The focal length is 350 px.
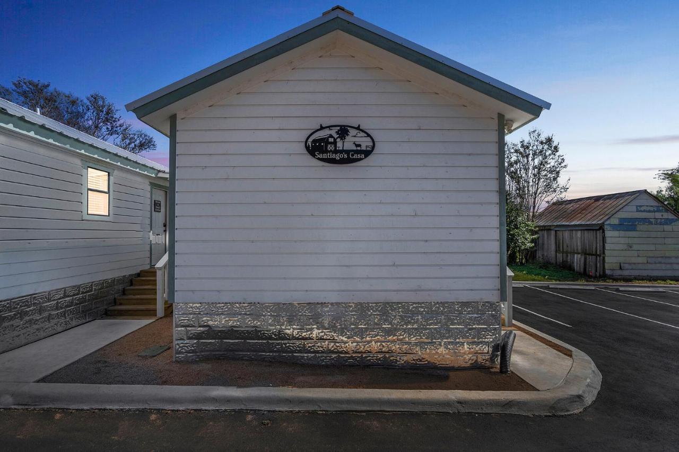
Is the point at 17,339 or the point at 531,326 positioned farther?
the point at 531,326

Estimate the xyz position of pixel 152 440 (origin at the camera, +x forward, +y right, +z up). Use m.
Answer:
(3.37, -1.80, -2.06)

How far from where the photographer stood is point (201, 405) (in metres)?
3.99

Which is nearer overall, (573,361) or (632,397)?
(632,397)

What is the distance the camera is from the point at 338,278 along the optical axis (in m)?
4.97

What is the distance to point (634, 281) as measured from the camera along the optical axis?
1558 centimetres

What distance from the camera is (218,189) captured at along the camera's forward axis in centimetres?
503

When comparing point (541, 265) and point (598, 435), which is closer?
point (598, 435)

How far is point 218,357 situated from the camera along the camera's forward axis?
5086 mm

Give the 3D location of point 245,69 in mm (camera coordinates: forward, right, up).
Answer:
(4781, -1276, 2140)

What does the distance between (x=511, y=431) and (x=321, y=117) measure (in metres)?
4.45

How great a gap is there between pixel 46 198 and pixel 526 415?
8.44m

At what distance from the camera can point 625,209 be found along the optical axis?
1577cm

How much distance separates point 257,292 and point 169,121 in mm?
2818

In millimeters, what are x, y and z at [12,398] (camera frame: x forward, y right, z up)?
(4035, -3755, -1989)

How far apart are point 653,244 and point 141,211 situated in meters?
20.5

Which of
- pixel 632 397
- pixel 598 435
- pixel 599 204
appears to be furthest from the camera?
pixel 599 204

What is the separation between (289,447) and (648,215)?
1926 cm

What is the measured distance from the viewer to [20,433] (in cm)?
345

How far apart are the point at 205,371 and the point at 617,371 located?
5967 mm

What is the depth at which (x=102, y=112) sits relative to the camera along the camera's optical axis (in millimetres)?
27531

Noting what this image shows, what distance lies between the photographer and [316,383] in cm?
441

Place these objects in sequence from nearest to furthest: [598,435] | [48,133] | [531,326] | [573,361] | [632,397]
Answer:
[598,435]
[632,397]
[573,361]
[48,133]
[531,326]
